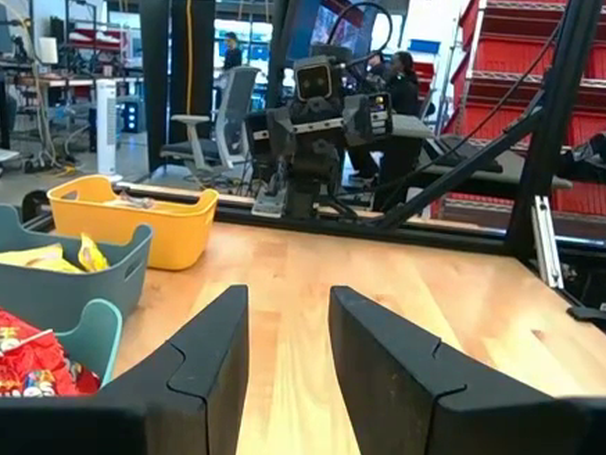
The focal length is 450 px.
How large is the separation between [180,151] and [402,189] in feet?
7.690

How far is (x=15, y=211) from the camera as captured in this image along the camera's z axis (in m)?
0.475

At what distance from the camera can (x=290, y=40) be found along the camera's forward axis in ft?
3.623

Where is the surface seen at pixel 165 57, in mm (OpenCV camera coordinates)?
(-1018, -1260, 3236)

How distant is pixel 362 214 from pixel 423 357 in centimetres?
79.9

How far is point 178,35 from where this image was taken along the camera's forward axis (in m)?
3.233

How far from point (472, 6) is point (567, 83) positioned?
2.086m

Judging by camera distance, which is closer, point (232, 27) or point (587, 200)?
point (587, 200)

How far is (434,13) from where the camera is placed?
4.260 metres

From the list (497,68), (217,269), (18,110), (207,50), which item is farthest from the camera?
(18,110)

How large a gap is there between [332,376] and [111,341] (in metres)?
0.198

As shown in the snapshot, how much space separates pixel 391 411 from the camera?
0.073 meters

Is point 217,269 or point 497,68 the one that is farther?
point 497,68

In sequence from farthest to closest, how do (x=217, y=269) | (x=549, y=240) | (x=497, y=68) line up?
(x=497, y=68) > (x=549, y=240) > (x=217, y=269)

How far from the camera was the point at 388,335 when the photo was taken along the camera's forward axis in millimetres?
79

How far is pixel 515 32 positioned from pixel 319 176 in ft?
7.226

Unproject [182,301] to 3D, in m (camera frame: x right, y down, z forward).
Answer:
(-0.134, 0.082, 0.488)

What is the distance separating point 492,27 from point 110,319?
2.639 m

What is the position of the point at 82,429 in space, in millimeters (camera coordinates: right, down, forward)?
(-17, 16, 34)

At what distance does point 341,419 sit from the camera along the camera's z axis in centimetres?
35.2

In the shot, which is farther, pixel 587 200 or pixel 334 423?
pixel 587 200

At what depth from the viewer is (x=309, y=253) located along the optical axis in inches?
26.77

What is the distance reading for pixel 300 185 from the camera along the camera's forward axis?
2.476 ft
